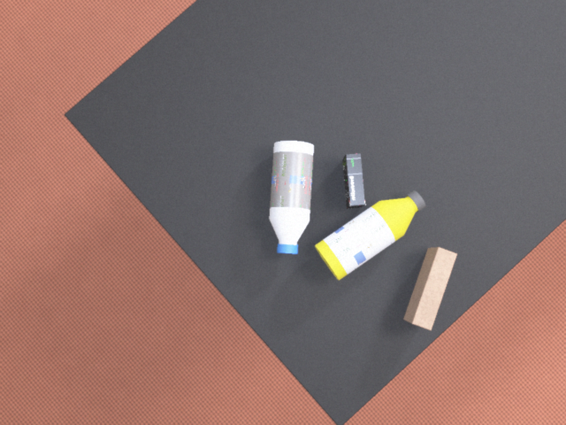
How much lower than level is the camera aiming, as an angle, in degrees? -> 86°.
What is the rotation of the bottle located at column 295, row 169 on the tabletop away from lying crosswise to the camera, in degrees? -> 86°.
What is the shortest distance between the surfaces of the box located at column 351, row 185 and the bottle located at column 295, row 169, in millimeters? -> 47 millimetres.
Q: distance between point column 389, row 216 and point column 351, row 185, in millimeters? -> 71 millimetres.
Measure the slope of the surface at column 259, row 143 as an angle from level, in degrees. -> 0°.
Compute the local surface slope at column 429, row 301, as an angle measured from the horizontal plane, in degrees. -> 0°.
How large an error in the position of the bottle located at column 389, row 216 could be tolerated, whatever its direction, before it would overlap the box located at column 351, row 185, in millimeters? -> 7 millimetres.
